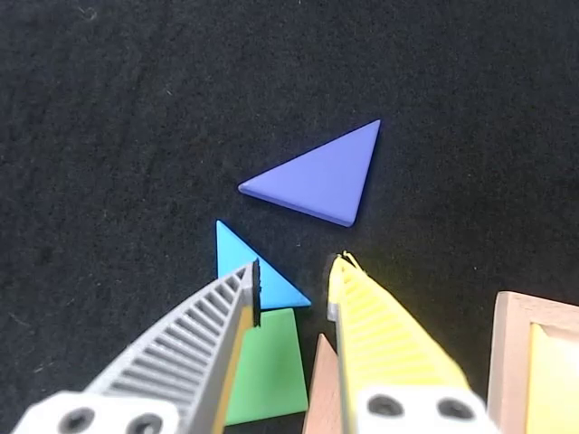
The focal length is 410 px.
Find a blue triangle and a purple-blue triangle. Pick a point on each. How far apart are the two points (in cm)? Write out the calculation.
Blue triangle: pixel (280, 294), depth ~ 15.1 cm
Purple-blue triangle: pixel (318, 184), depth ~ 16.4 cm
Gap in the image plane ~ 4.4 cm
Depth gap = 16.4 - 15.1 = 1.3 cm
Distance = sqrt(gap in the image plane**2 + depth gap**2) = sqrt(4.4**2 + 1.3**2) = 4.6 cm
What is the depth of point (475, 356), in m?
0.160
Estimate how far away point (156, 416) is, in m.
0.069
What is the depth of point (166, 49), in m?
0.182
